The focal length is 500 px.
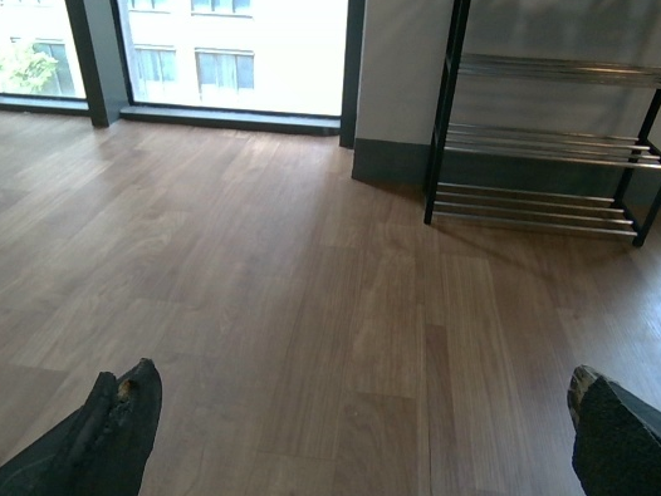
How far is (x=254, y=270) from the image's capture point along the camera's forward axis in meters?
1.001

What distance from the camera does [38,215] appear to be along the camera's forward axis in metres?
1.170

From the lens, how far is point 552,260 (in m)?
1.073

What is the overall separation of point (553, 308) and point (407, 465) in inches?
18.08

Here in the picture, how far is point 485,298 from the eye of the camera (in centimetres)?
95.2

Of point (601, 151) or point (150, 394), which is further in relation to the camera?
point (601, 151)

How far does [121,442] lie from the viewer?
0.079 m

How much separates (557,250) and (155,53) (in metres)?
1.416

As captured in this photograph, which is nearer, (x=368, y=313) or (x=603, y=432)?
(x=603, y=432)

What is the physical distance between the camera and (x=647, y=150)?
119.5 cm

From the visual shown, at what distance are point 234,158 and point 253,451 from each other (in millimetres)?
1013

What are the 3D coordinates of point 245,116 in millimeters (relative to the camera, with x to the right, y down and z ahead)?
(-287, -443, 1704)

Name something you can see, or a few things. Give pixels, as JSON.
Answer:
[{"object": "black-framed rack", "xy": [554, 146]}]

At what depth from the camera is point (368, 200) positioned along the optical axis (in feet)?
4.229

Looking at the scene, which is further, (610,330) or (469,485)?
(610,330)

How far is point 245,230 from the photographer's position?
1.137m

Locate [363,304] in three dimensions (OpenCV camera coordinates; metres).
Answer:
(0.061, 0.105, 0.923)

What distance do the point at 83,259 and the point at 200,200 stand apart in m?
0.333
